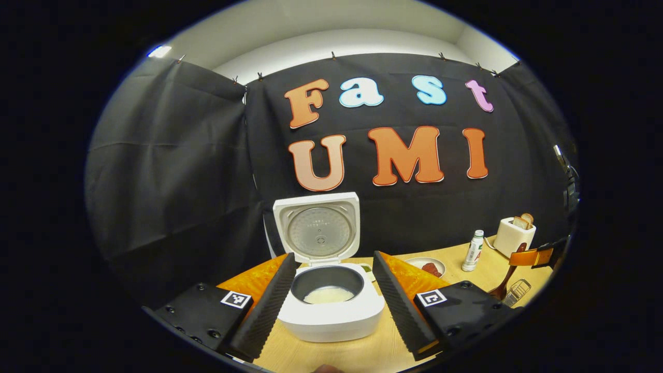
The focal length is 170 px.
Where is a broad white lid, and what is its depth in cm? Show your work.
Pixel: (316, 218)
Endpoints: (278, 233), (359, 225)
Size in pixels = sqrt((359 - 278)**2 + (233 - 225)**2) = 81 px
True size ~ 23.6 cm
Depth = focal length * true size / size in pixels = 170 * 23.6 / 81 = 49.5 cm
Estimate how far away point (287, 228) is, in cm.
45.2
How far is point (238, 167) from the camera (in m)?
0.84
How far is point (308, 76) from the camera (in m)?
0.80
